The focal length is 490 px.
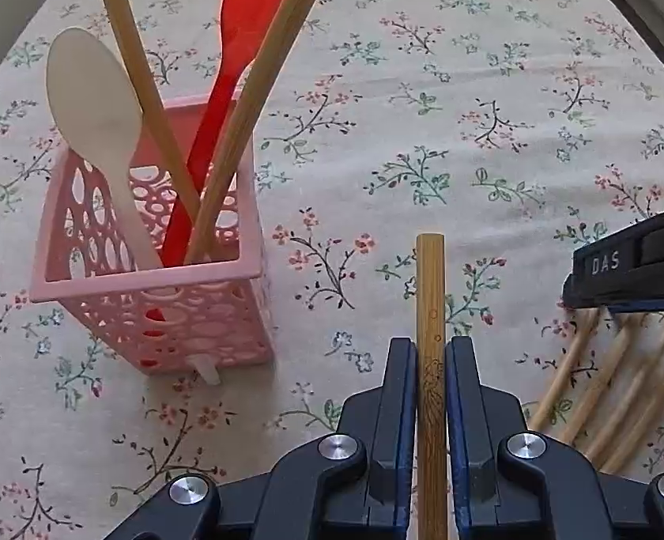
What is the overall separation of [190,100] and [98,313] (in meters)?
0.084

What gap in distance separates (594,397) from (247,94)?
20.7 centimetres

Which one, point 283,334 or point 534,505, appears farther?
point 283,334

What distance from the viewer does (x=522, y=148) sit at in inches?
11.49

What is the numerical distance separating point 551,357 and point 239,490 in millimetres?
196

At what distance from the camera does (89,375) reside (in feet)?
0.737

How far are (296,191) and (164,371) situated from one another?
123 mm

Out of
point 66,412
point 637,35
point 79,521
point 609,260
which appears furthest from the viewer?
point 637,35

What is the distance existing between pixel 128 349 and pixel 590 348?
0.740ft

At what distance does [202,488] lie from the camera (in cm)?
7.8

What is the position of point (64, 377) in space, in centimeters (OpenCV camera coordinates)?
(-14.2, 5.7, 22.3)

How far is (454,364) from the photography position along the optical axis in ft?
0.355

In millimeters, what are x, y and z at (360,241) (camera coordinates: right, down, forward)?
(15, -15, 262)

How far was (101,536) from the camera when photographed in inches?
7.38

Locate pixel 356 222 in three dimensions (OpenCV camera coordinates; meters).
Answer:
(0.013, -0.026, 0.267)

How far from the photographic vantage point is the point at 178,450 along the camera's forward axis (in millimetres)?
211

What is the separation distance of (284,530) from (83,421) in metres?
0.192

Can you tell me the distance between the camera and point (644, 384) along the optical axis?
21.8cm

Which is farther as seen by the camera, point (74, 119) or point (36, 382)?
point (36, 382)

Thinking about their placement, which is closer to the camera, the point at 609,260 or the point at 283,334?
the point at 609,260

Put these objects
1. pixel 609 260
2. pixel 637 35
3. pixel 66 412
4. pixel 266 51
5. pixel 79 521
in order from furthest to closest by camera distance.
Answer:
pixel 637 35 → pixel 66 412 → pixel 79 521 → pixel 609 260 → pixel 266 51

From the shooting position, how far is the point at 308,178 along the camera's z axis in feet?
0.925

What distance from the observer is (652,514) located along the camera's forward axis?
0.191 ft
